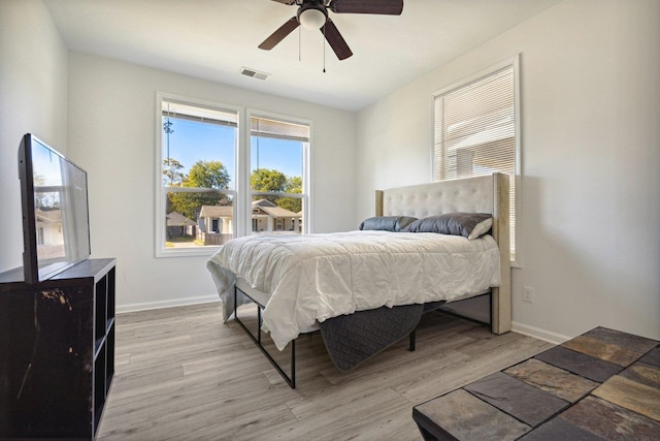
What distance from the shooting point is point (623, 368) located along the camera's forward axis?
0.97 metres

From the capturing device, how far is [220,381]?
183 cm

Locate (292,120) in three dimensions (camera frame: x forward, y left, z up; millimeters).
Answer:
(4258, 533, 1416)

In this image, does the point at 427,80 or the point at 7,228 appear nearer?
the point at 7,228

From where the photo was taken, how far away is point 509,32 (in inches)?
107

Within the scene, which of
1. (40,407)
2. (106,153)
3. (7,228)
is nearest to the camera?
(40,407)

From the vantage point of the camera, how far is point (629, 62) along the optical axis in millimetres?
2045

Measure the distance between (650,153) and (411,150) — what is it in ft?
7.12

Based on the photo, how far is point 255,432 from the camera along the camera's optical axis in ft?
4.53

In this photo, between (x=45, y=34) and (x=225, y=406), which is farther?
(x=45, y=34)

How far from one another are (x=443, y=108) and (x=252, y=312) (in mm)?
3100

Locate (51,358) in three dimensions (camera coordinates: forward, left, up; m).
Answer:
(1.20, 1.11, -0.55)

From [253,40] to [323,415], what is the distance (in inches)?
122

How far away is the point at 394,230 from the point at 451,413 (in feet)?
8.33

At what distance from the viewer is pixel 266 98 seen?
408 cm

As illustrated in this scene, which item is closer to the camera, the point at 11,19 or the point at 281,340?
the point at 281,340

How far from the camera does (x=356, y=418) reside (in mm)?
1472

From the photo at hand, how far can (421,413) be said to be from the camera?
30.4 inches

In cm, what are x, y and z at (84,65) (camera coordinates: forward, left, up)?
(308, 252, 158)

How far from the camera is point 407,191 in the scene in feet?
11.8

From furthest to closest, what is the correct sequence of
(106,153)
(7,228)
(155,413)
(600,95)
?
(106,153), (600,95), (7,228), (155,413)

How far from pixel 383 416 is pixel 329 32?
253cm

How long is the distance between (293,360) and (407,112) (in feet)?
10.8
